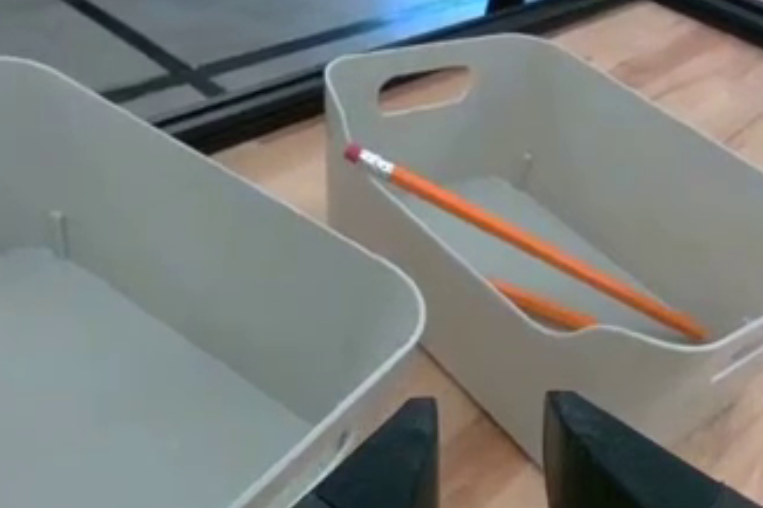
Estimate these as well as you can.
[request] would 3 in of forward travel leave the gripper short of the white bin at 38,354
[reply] Yes
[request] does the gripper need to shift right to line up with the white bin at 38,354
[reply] No
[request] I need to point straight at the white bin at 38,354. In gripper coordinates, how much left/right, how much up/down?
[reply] Left by 14.7 cm, down by 5.7 cm
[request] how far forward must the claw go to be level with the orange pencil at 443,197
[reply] 20.2 cm
